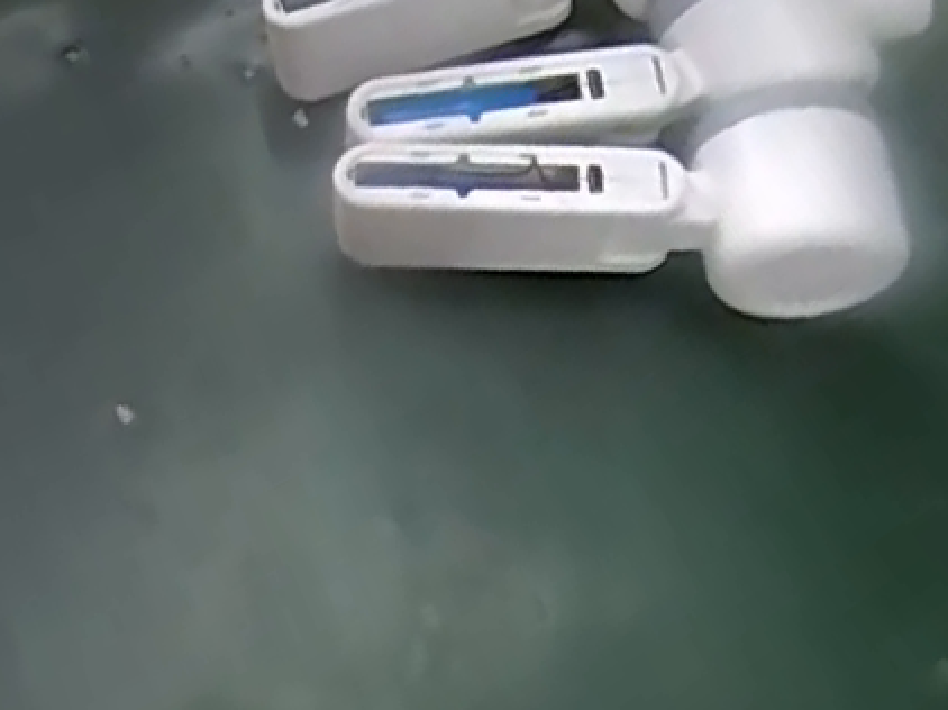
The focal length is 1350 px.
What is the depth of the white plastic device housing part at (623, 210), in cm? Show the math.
Opposite edges: (342, 251), (901, 203)
Real span ≈ 16.9 cm
Span in the image = √((901 − 342)² + (251 − 203)²) = 561 px
Depth = focal length × real span / span in the image = 1350 × 16.9 / 561 = 40.7 cm
